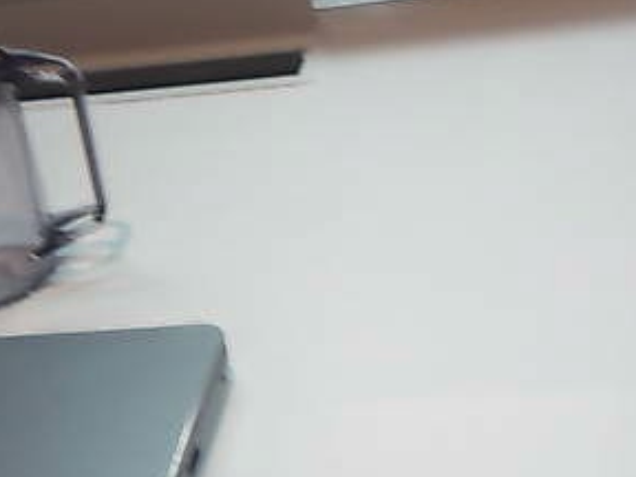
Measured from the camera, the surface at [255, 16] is 73.8 centimetres away.
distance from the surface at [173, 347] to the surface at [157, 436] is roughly 4.9 centimetres
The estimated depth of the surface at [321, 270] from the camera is 44.0 centimetres.
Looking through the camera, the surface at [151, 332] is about 38.0 centimetres away.
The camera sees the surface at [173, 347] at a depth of 36.9 centimetres.
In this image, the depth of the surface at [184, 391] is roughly 34.5 centimetres.
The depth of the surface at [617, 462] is 30.8 centimetres.
